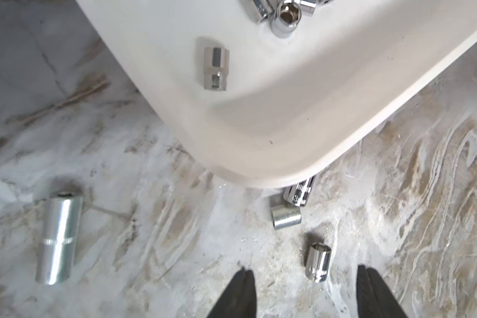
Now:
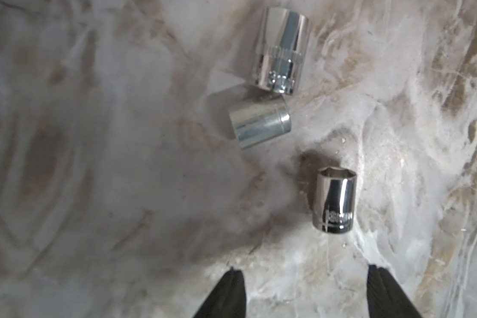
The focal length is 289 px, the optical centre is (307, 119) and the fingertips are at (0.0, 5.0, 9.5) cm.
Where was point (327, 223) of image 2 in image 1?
[312, 274]
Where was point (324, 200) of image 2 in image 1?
[312, 261]
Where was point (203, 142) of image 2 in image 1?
[254, 222]
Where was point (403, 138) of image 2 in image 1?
[360, 230]
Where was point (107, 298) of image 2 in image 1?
[191, 300]
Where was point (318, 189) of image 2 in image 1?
[309, 254]
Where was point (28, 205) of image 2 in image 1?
[167, 245]
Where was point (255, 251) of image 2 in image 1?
[271, 285]
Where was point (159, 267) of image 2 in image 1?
[220, 286]
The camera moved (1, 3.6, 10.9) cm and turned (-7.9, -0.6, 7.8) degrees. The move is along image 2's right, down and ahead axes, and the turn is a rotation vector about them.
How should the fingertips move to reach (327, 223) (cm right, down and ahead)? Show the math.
Match in image 1: (312, 274)
Lens distortion: small
Corrected for the turn = (312, 274) rotated by (7.9, 0.6, -7.8) degrees = (332, 224)
Shift in x = 332 - 327 = 5 px, too small to triangulate
Estimated depth ≈ 11.1 cm
Right of the camera ≈ 0.8 cm
Down from the camera ≈ 3.7 cm
Offset = (right, down, depth) - fingertips = (0.8, 3.7, 11.1) - (0.0, 5.0, 9.5) = (0.8, -1.3, 1.6) cm
If I closed now, would that point be between the fingertips? no
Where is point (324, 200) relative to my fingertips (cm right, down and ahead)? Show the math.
Match in image 1: (312, 261)
Lens distortion: small, but non-square pixels can throw off triangulation
Estimated depth ≈ 11.0 cm
Right of the camera ≈ 0.6 cm
Down from the camera ≈ 2.9 cm
Offset = (right, down, depth) - fingertips = (0.6, 2.9, 11.0) - (0.0, 5.0, 9.5) = (0.6, -2.1, 1.5) cm
If I closed now, would that point be between the fingertips? no
